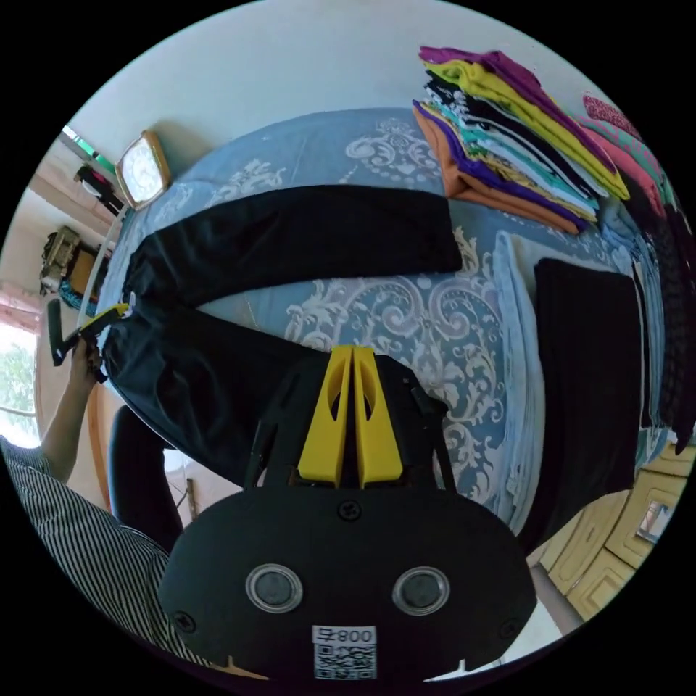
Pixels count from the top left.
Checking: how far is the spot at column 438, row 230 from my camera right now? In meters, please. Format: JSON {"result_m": 0.26}
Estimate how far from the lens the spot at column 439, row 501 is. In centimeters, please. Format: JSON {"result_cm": 5}
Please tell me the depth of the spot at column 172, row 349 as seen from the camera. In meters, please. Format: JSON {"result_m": 0.31}
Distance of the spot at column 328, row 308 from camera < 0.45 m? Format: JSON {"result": true}
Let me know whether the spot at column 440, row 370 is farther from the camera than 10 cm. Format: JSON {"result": true}
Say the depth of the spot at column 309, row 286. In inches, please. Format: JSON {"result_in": 12}
